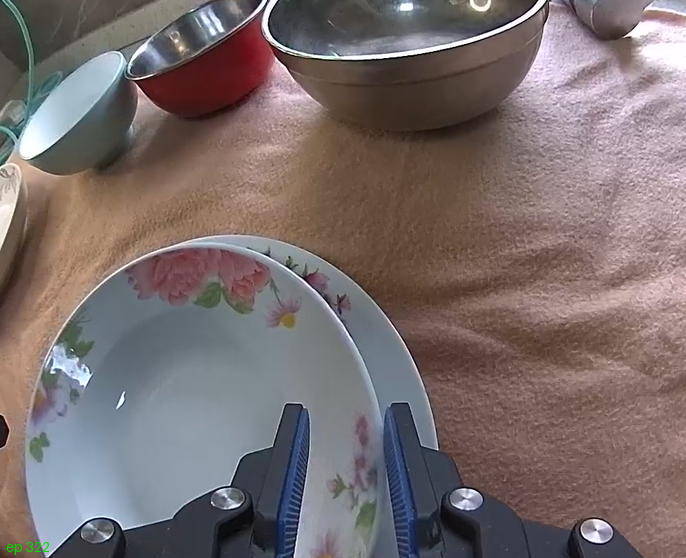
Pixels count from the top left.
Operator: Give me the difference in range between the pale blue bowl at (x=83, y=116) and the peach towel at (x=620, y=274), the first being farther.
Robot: 3.0 in
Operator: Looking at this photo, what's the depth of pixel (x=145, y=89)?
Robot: 9.6 in
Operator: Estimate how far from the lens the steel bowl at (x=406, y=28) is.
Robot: 8.6 in
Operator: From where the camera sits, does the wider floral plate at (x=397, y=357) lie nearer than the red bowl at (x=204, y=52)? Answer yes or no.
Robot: yes
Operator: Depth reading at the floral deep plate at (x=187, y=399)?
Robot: 7.0 in
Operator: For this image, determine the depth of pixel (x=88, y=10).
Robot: 17.5 in
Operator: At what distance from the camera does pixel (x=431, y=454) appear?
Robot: 3.7 in
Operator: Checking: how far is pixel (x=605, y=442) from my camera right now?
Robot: 5.2 in
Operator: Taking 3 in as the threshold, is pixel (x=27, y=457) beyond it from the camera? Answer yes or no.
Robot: yes
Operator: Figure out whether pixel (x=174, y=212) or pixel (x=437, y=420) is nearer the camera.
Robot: pixel (x=437, y=420)
